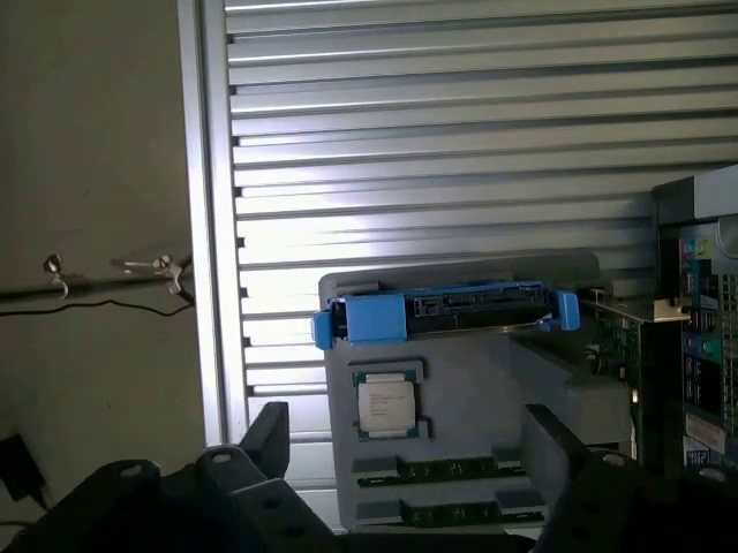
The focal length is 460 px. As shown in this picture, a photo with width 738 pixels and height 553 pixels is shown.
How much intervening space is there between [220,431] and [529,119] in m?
0.35

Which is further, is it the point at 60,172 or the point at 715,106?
the point at 60,172

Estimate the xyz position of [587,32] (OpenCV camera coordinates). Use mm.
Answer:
(168, -191, 344)

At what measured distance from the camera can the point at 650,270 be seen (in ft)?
1.16

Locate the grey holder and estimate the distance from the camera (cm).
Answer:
[461, 369], 35.4 cm

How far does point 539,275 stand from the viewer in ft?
1.15

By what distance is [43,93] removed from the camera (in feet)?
4.01

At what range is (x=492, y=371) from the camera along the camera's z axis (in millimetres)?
353

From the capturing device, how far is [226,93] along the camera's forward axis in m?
0.35

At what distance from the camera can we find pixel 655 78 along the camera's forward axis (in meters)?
0.34

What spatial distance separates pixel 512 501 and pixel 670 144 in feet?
0.98

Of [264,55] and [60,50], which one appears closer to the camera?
[264,55]

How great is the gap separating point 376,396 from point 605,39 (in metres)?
0.32

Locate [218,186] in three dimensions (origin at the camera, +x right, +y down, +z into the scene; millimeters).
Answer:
(-119, -76, 359)

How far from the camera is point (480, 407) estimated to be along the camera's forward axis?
35.5cm

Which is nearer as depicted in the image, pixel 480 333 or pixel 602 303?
pixel 480 333

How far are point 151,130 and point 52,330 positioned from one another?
2.027 feet

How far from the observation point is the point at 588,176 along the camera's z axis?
0.35m
